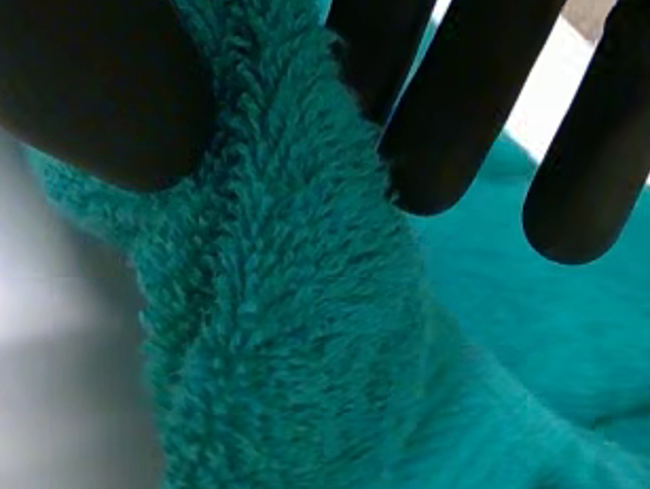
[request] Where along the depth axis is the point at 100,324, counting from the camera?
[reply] about 183 mm
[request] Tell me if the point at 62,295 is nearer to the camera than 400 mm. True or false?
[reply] true
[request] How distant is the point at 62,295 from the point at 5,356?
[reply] about 20 mm
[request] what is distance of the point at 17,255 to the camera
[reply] about 185 mm
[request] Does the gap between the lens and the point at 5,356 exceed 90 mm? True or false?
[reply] true
